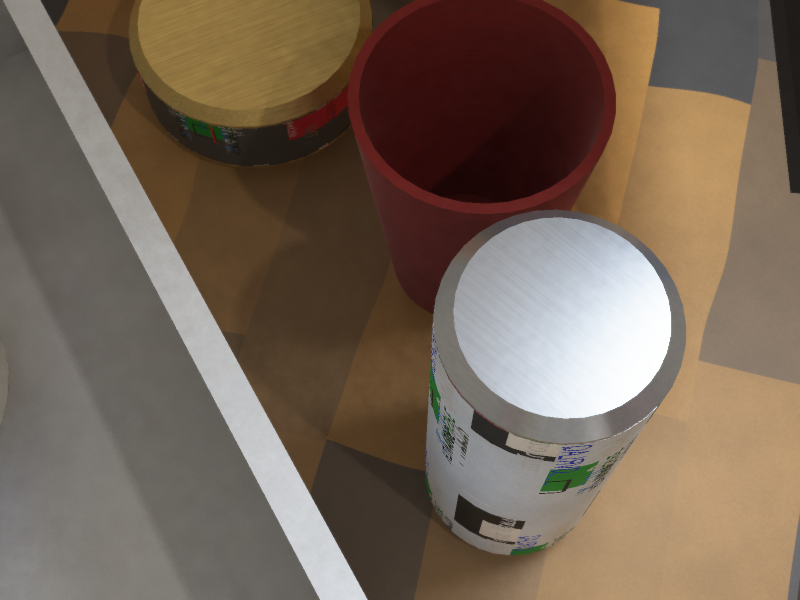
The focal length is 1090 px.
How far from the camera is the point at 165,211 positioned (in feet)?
1.271

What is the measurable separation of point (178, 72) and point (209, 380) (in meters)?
0.166

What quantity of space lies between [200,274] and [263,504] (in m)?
0.085

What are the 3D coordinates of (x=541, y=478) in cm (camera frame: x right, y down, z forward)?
(3.2, 4.0, 24.6)

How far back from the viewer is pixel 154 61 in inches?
14.59

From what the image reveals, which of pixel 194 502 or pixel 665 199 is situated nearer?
pixel 194 502

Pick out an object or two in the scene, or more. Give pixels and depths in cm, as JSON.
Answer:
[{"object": "cup", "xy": [474, 123], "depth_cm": 35.0}]

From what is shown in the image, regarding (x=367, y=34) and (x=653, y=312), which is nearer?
(x=653, y=312)

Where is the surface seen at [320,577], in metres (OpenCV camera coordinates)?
(-0.016, 0.056, 0.219)

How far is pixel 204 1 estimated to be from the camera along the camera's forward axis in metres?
0.380

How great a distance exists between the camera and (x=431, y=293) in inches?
13.75

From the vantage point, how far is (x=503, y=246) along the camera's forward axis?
0.232m

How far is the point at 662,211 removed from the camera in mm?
386

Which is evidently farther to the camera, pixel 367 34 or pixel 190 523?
pixel 367 34

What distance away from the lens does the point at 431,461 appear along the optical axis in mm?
304

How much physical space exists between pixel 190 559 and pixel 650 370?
176 millimetres

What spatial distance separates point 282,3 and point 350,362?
12.7 centimetres

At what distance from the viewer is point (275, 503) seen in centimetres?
22.5
